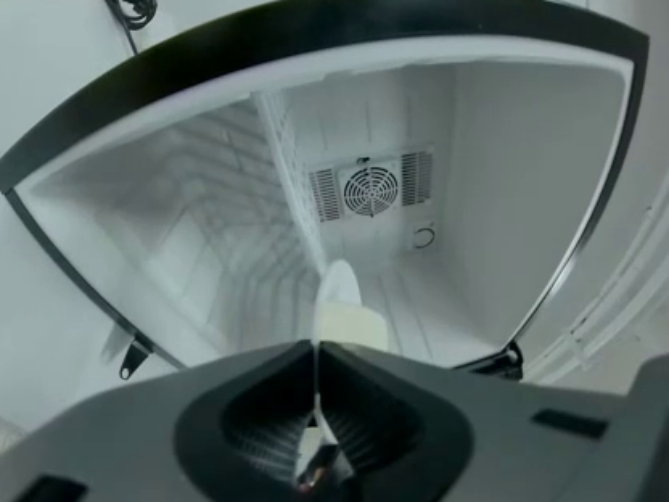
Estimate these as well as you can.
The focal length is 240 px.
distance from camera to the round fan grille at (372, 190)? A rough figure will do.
34cm
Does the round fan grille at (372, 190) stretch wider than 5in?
nope
